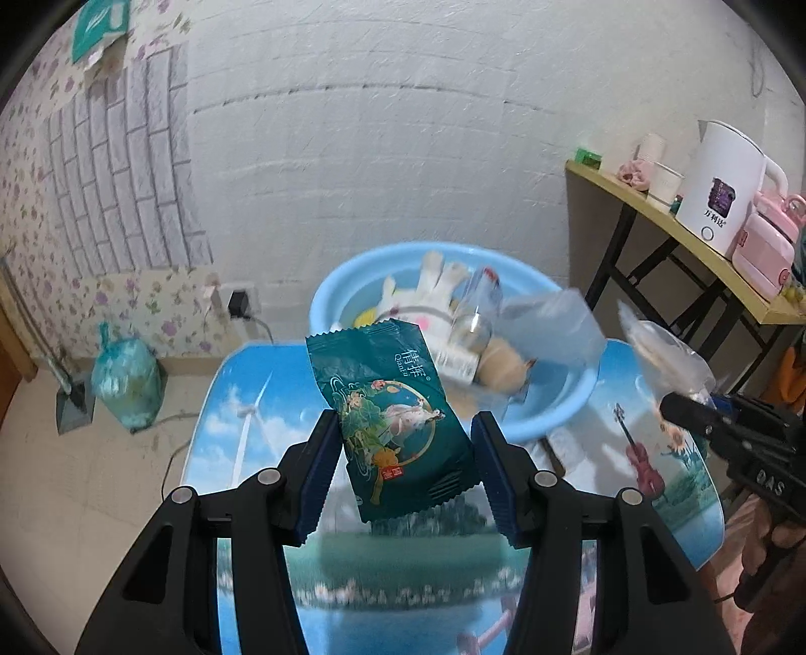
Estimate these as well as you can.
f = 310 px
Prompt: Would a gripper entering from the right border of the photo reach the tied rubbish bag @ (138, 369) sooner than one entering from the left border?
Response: No

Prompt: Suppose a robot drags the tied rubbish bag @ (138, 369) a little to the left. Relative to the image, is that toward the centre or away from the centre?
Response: Away from the centre

